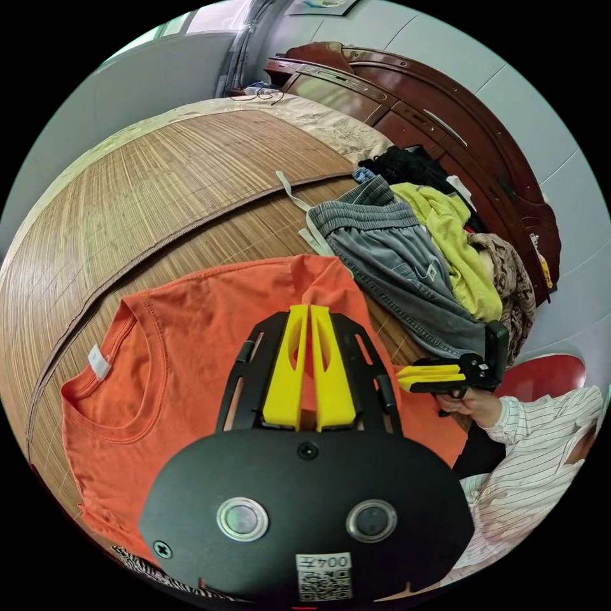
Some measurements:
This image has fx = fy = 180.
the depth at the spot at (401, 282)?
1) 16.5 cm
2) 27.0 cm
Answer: 2) 27.0 cm
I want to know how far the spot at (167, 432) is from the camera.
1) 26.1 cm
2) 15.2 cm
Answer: 2) 15.2 cm
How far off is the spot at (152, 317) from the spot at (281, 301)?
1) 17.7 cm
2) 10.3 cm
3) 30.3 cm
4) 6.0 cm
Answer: 1) 17.7 cm
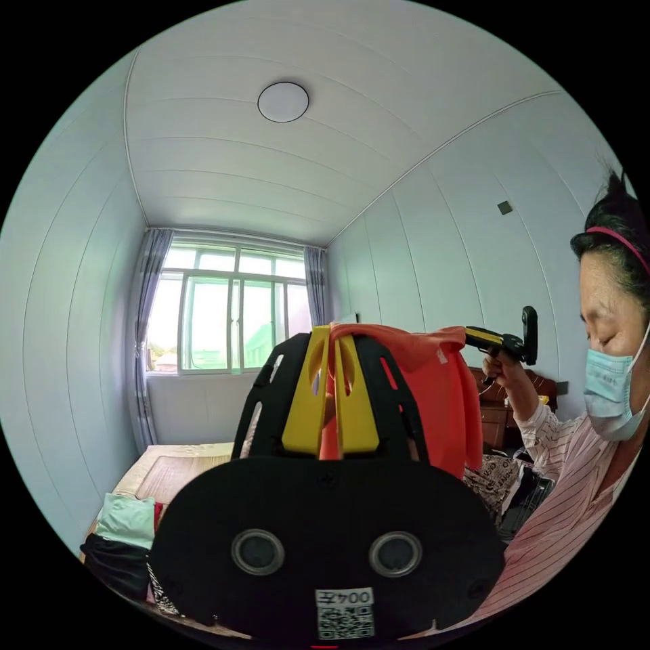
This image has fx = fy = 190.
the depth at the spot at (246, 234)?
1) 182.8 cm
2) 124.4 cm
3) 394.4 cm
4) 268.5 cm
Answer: 4) 268.5 cm
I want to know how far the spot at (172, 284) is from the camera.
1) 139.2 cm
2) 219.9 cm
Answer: 2) 219.9 cm
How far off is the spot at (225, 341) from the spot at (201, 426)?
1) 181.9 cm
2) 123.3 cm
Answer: 2) 123.3 cm
